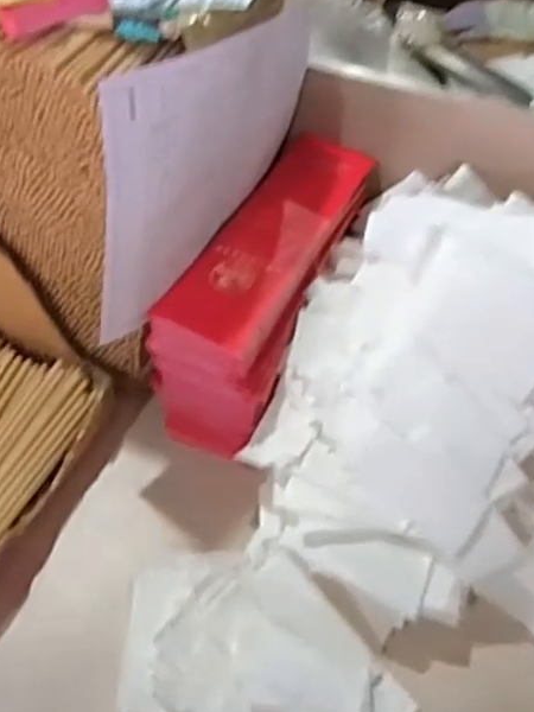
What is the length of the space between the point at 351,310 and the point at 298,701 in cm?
26.7

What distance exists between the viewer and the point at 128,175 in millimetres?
453

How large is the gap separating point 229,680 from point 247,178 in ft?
1.25

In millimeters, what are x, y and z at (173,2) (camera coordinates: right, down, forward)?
(-67, -258, 491)

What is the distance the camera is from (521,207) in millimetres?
592

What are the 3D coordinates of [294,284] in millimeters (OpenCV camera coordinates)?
(21, -61, 588)

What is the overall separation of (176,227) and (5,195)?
147 millimetres

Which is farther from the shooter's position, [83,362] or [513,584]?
[83,362]

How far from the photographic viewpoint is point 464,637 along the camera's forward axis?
550 millimetres

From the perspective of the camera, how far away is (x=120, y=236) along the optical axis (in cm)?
48.2

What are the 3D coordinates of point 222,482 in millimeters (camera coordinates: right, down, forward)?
(-45, 114, 717)

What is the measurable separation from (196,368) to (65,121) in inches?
8.29

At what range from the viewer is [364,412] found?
0.55 metres

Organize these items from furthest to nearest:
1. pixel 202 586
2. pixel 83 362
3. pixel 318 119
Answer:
1. pixel 318 119
2. pixel 83 362
3. pixel 202 586

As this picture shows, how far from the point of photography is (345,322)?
581mm

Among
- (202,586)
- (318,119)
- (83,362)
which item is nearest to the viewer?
(202,586)

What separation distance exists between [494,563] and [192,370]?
240 millimetres

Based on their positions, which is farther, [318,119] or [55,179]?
[318,119]

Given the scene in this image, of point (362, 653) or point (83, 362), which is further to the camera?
point (83, 362)

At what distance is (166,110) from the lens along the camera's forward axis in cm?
45.2

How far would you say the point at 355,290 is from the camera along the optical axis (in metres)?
0.60

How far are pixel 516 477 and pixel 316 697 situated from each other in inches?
7.54

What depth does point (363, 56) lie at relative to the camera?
790mm
